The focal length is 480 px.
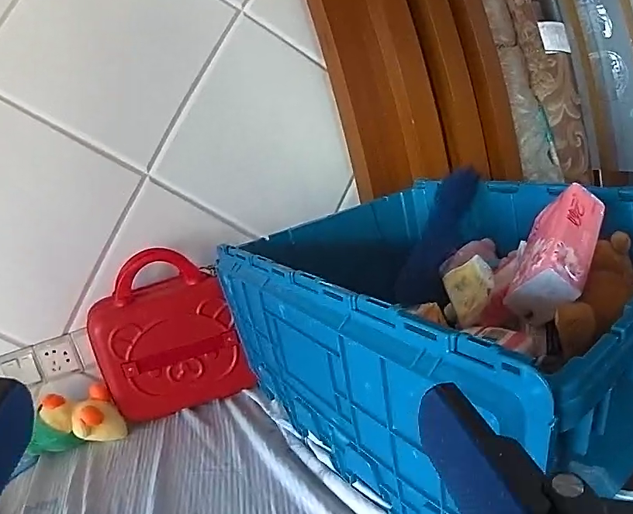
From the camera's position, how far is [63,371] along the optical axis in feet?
2.772

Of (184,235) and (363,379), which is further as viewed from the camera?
(184,235)

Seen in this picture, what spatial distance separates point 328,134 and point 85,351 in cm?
71.2

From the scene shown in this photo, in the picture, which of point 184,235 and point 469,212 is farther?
point 184,235

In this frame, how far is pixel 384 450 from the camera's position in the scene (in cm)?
38.3

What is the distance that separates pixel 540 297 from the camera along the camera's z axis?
40.8cm

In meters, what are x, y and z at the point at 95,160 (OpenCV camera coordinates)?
(-0.419, -0.187, 0.831)

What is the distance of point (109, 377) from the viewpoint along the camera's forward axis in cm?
75.8

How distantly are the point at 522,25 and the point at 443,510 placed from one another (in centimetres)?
129.3

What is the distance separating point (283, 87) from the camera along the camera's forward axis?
39.33 inches

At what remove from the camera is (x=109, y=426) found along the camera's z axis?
2.447ft

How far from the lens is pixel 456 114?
3.427 feet

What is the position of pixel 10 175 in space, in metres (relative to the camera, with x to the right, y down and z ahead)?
(-0.569, -0.156, 0.753)

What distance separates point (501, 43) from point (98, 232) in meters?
1.146

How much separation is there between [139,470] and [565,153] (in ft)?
4.331

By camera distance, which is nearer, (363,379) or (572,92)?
(363,379)

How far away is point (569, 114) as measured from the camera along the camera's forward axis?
1.208 m

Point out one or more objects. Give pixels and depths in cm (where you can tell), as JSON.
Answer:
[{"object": "yellow duck toy", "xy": [77, 422], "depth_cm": 71.5}, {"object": "wall socket", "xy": [53, 356], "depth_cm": 83.2}, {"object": "blue crate", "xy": [379, 367], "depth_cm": 34.6}, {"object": "blue feather duster", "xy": [445, 220]}, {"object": "pink tissue pack", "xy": [554, 251], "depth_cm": 38.4}, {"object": "red toy case", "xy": [170, 344], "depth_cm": 78.6}]
